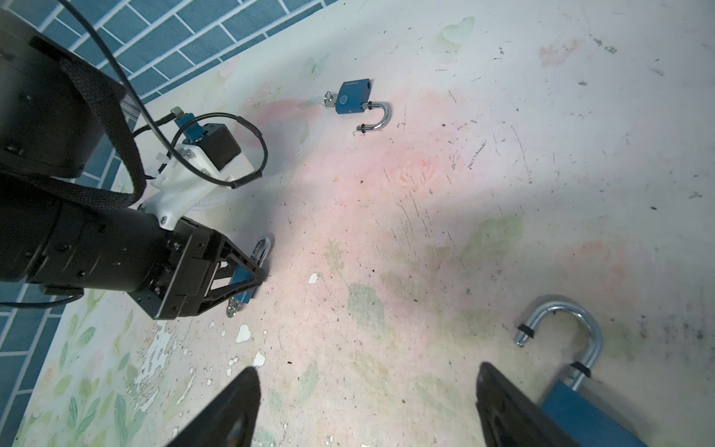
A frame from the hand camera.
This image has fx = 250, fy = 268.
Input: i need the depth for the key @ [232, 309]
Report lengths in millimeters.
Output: About 289mm from the camera.
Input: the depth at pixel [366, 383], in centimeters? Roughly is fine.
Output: Looks like 20cm.
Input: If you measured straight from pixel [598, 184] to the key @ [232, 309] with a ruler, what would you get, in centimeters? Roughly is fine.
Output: roughly 35cm
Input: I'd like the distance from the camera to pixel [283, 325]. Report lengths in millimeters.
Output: 254mm.
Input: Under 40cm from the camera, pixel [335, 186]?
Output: yes
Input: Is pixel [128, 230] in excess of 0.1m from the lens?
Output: yes
